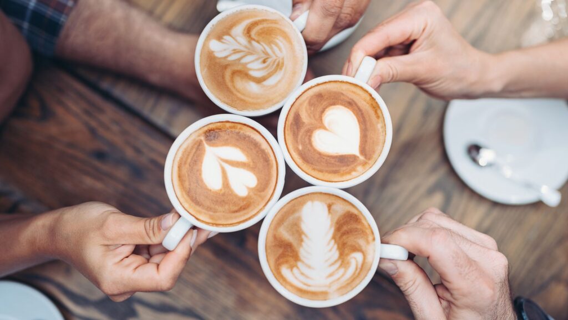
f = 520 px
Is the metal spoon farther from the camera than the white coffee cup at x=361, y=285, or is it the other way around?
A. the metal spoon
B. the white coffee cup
A. the metal spoon
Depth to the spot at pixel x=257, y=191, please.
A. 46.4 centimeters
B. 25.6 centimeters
A. 46.4 centimeters
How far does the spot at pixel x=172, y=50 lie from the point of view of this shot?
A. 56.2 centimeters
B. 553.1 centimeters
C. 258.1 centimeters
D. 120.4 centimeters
A. 56.2 centimeters
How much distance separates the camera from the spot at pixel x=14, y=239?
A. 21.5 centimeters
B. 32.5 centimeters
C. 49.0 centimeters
C. 49.0 centimeters
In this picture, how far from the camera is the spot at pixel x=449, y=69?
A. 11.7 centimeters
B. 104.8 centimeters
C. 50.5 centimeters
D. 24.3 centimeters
C. 50.5 centimeters
